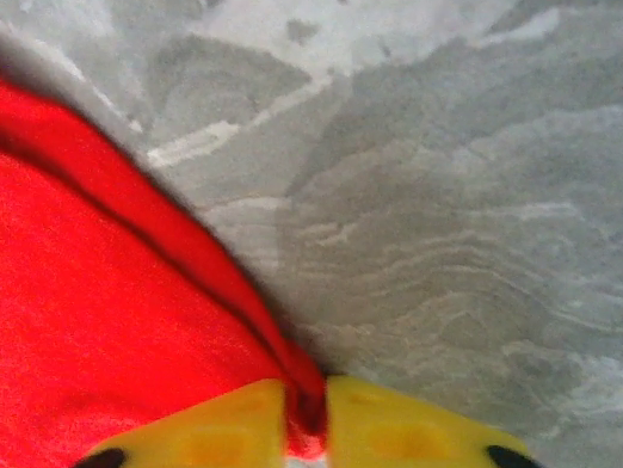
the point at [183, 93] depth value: 6.7 centimetres.
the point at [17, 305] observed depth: 11.1 centimetres.
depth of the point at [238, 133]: 6.8 centimetres.
